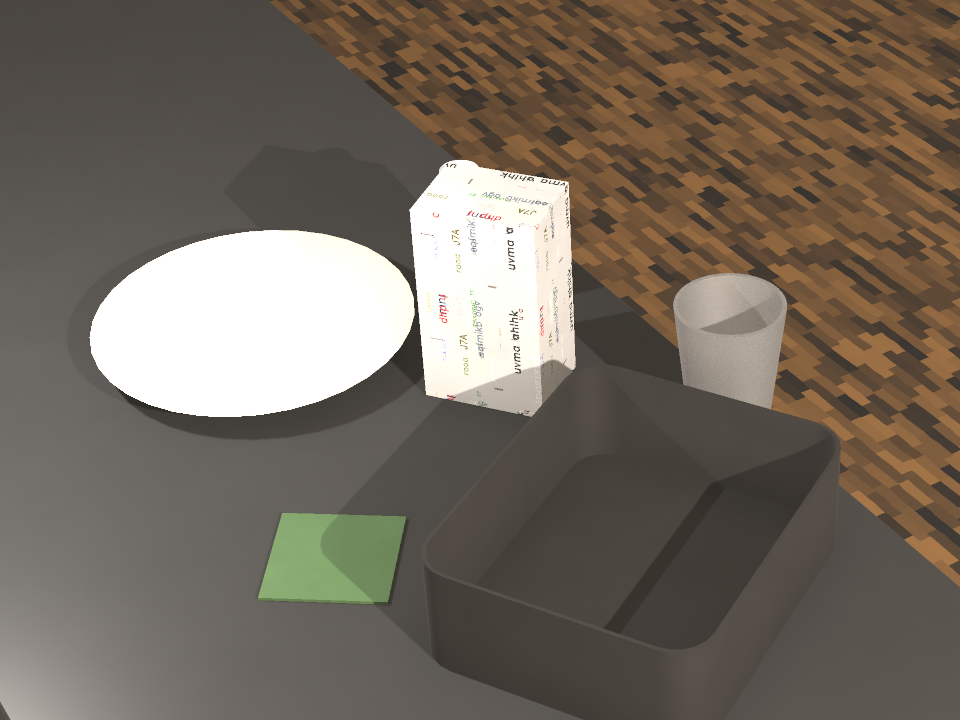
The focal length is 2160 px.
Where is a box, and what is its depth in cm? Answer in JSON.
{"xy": [494, 287], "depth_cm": 150.3}
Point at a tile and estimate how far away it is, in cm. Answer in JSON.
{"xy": [333, 558], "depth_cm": 144.2}
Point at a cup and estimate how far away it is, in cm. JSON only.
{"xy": [731, 355], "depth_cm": 144.3}
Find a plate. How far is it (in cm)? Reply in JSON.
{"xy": [252, 323], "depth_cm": 166.9}
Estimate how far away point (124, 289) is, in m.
1.69
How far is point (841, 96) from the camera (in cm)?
330.0
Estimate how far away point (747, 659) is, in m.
1.32
